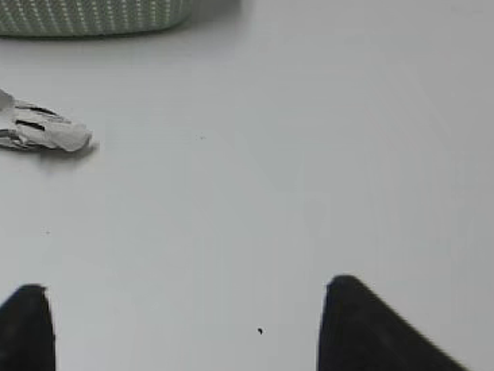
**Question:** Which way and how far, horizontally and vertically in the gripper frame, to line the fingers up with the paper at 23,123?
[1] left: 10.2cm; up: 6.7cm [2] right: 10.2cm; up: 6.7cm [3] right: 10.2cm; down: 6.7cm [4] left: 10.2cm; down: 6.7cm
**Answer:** 4

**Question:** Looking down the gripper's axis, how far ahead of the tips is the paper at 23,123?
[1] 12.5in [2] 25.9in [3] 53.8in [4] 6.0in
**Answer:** 1

